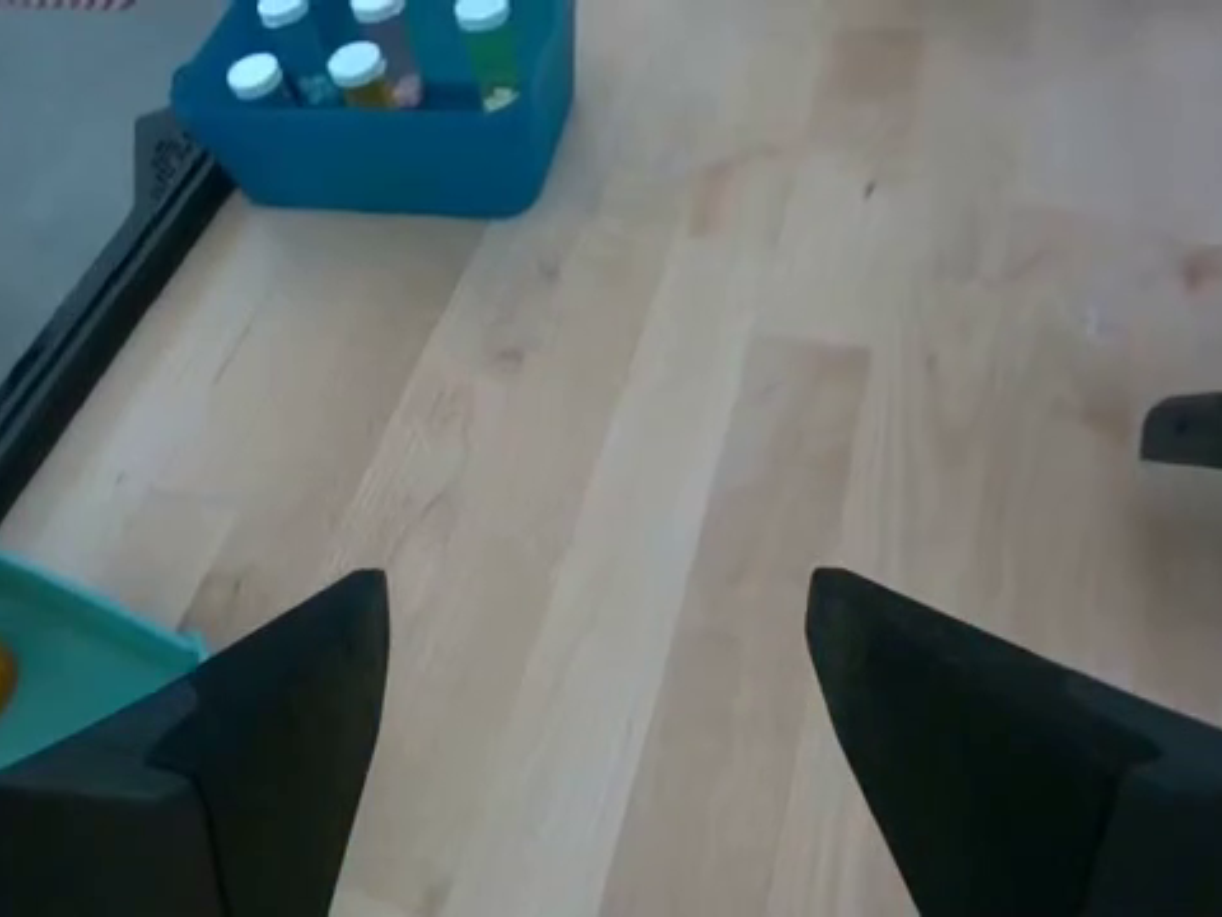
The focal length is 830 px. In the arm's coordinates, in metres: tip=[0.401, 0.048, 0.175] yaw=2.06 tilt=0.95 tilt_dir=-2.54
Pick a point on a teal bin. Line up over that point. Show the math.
Teal bin: at (95, 658)
Going straight down, the gripper lands at: (651, 844)
Offset right in the image ≈ -0.212 m
Offset up in the image ≈ 0.071 m
Image right, in the arm's axes = (cos(yaw), sin(yaw)) = (cos(2.06), sin(2.06)) = (-0.470, 0.883)
Image up, in the arm's axes = (-sin(yaw), cos(yaw)) = (-0.883, -0.470)
Move = offset right · image right + offset up · image up = -0.212 · (-0.470, 0.883) + 0.071 · (-0.883, -0.470) = (0.037, -0.221) m
Goal = tip + move = (0.401, 0.048) + (0.037, -0.221) = (0.438, -0.173) m
Distance to move = √(0.037² + (-0.221)²) = 0.224 m
Already lined up (within 0.02 m)? 0.224 ≥ 0.02, so no
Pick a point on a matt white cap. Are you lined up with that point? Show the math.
Matt white cap: at (253, 75)
Going straight down, the gripper lands at: (651, 844)
Offset right in the image ≈ -0.164 m
Offset up in the image ≈ 0.338 m
Image right, in the arm's axes = (cos(yaw), sin(yaw)) = (cos(2.06), sin(2.06)) = (-0.470, 0.883)
Image up, in the arm's axes = (-sin(yaw), cos(yaw)) = (-0.883, -0.470)
Move = offset right · image right + offset up · image up = -0.164 · (-0.470, 0.883) + 0.338 · (-0.883, -0.470) = (-0.221, -0.304) m
Goal = tip + move = (0.401, 0.048) + (-0.221, -0.304) = (0.180, -0.256) m
Distance to move = √((-0.221)² + (-0.304)²) = 0.376 m
Lined up (within 0.02 m)? 0.376 ≥ 0.02, so no
